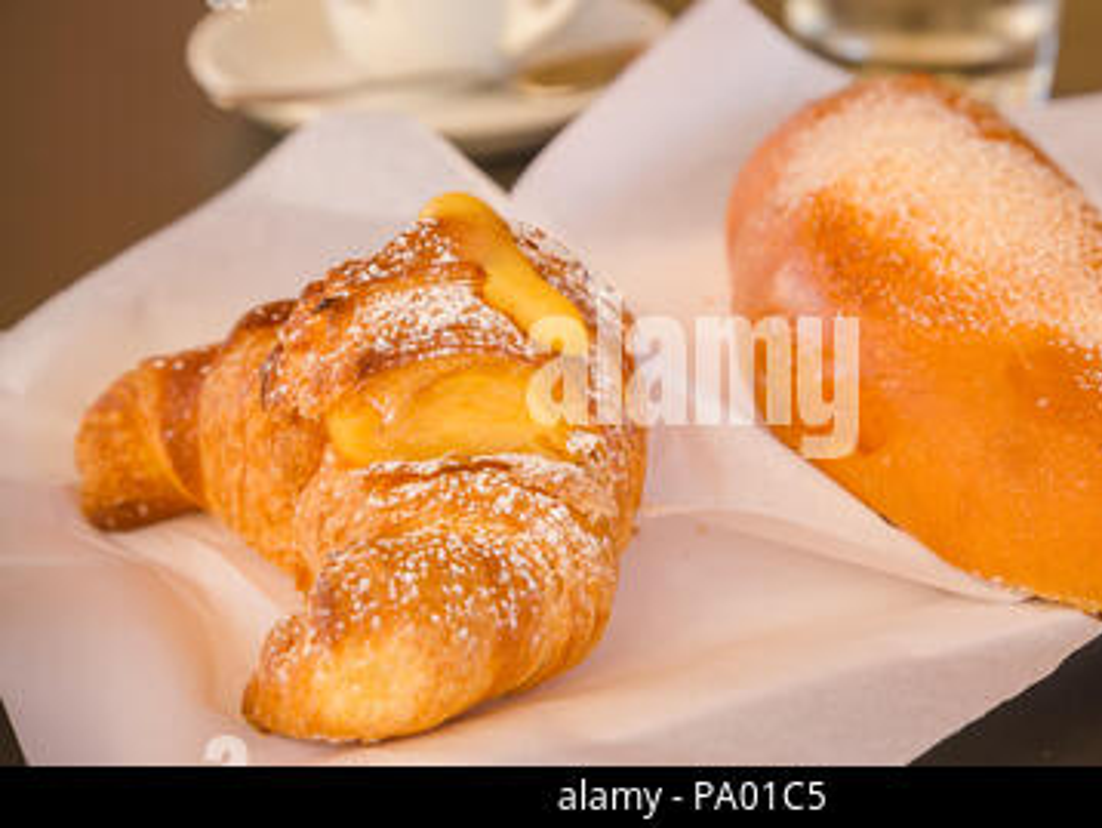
(1) What does the croissant seen at (x=392, y=472) measure across?
(A) 2.0 cm
(B) 3.3 cm
(C) 9.0 cm
(D) 5.4 cm
Solution: (C) 9.0 cm
(2) From where this photo was taken, how far away is the croissant seen at (x=392, y=472)?
(A) 43.0 cm
(B) 66.1 cm
Solution: (A) 43.0 cm
(3) Estimate the camera's range to the oval bread roll.
(A) 16.1 cm
(B) 76.9 cm
(C) 45.7 cm
(D) 27.1 cm
Solution: (C) 45.7 cm
